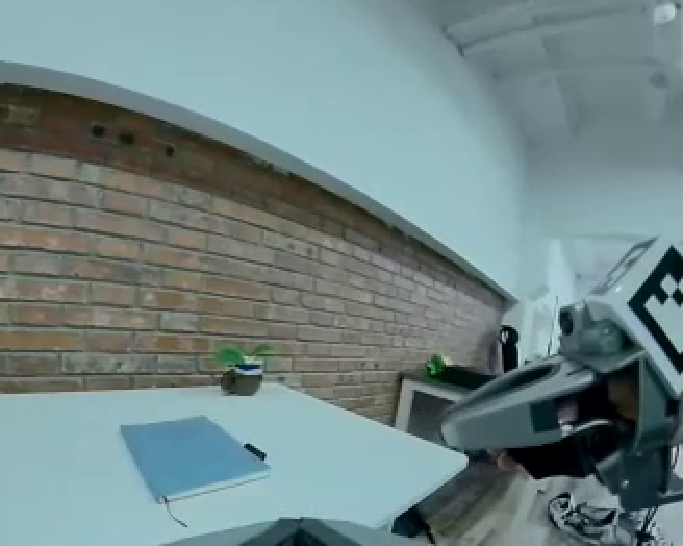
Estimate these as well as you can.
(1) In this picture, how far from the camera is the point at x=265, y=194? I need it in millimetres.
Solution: about 1034 millimetres
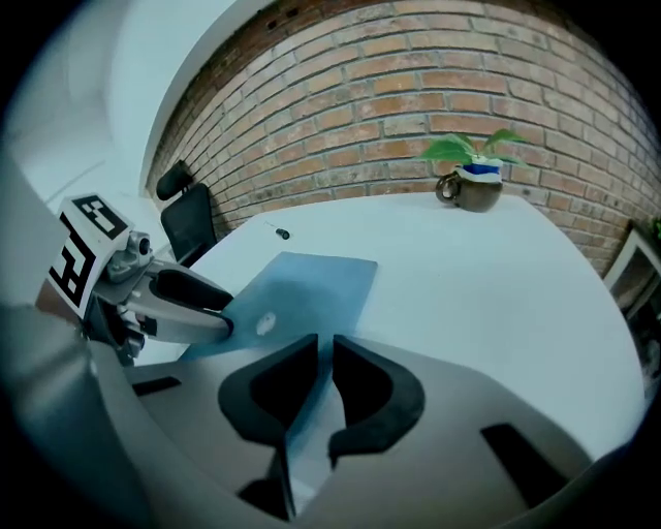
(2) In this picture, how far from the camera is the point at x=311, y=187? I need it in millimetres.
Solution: about 531 millimetres
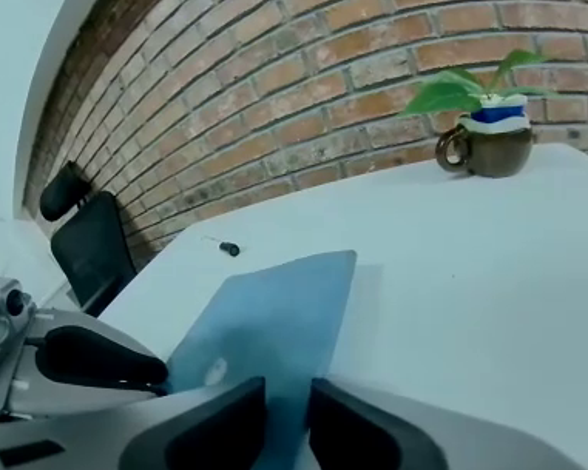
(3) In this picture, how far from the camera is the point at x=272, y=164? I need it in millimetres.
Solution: about 557 millimetres
